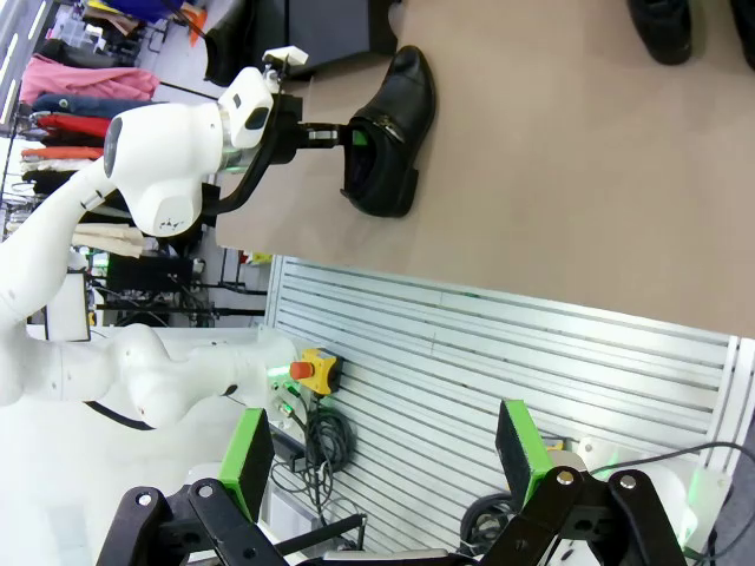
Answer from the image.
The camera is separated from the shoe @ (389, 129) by 552 mm.
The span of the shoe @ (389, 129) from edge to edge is 104 mm.
